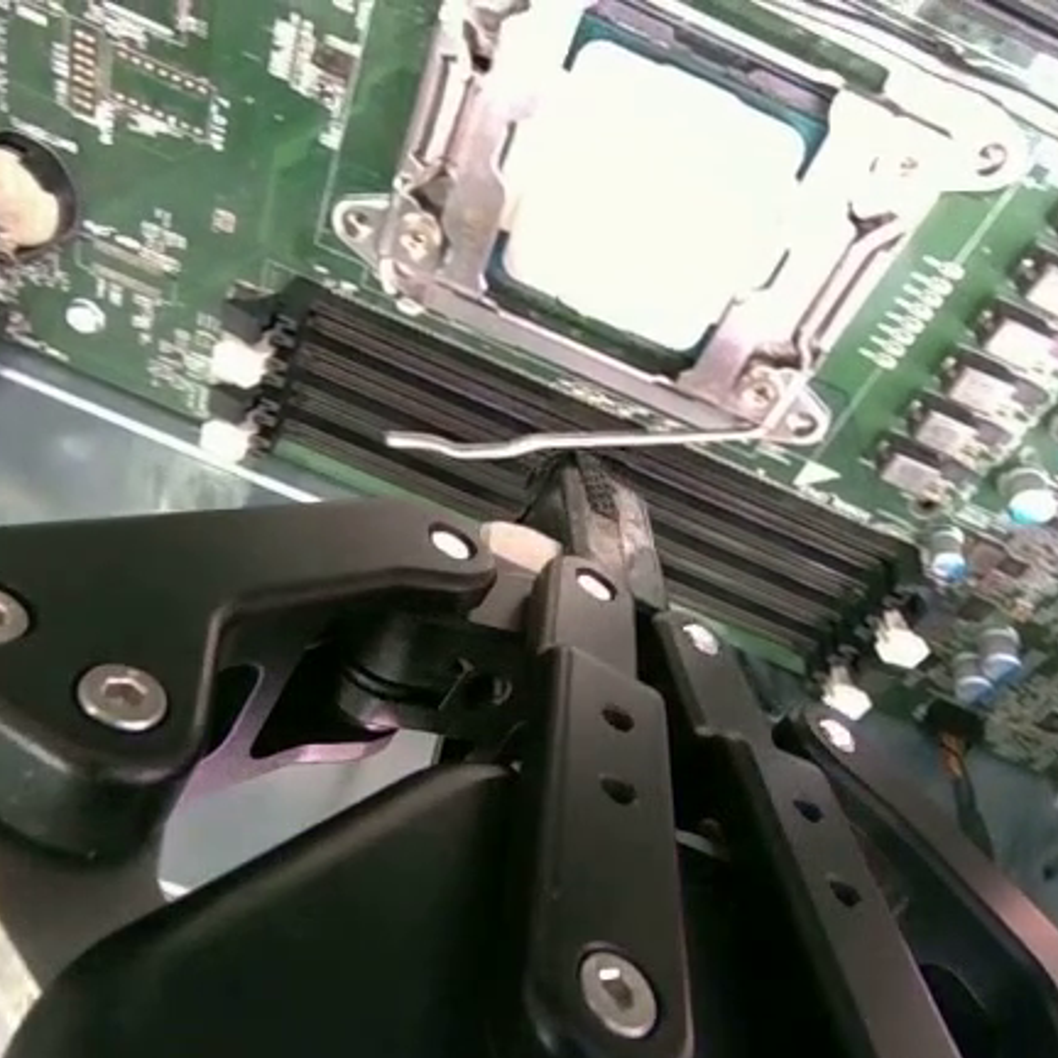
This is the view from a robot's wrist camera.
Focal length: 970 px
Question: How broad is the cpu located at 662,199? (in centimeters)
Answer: 4.8

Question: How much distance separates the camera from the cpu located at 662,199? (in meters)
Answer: 0.162

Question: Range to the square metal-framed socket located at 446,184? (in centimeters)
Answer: 17.0

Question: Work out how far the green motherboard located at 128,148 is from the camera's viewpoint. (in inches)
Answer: 7.3

